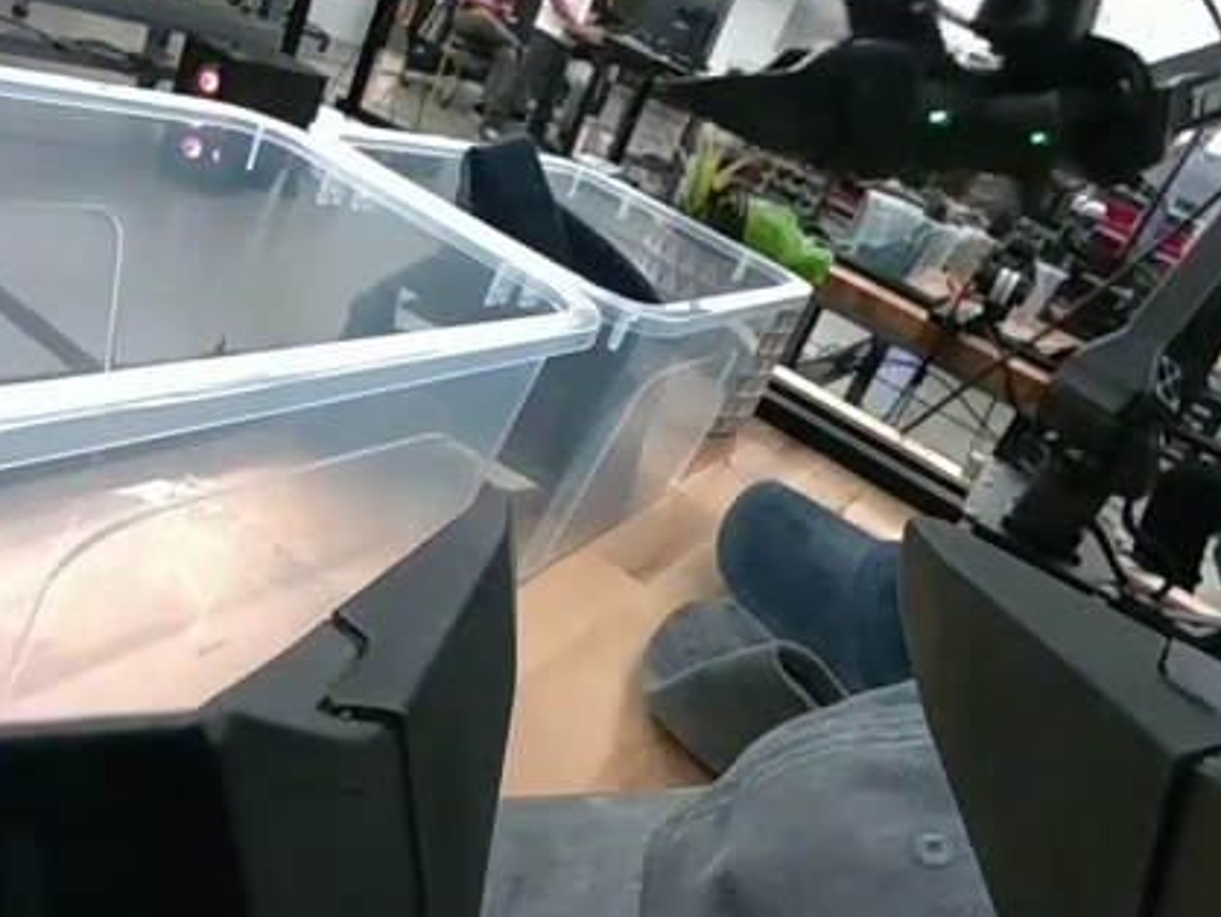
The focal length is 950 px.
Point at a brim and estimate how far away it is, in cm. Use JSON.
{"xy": [571, 842], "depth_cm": 27.2}
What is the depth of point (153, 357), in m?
0.39
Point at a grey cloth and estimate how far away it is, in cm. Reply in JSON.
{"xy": [734, 681], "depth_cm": 37.5}
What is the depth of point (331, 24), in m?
3.45
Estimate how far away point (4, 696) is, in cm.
20.7
